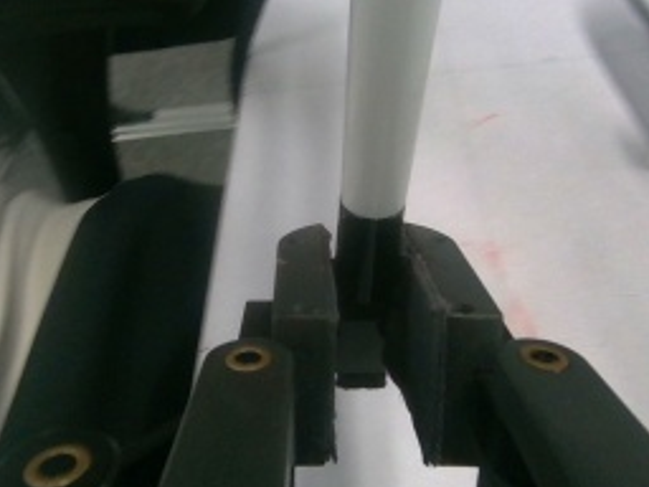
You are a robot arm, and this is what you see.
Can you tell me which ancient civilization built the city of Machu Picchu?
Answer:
Machu Picchu was built by the Inca civilization.
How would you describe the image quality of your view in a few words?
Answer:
Slightly blurry and low resolution.
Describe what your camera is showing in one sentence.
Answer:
A black gripper holds a white cylindrical object with a dark end over a white surface that has faint reddish marks on it.
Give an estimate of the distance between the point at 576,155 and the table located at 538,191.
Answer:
2.7 cm.
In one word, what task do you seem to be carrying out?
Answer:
Wiping
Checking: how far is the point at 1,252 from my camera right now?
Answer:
29.3 cm.
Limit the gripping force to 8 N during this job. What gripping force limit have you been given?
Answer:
The gripping force limit is 8 N.
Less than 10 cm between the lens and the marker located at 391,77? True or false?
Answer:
True.
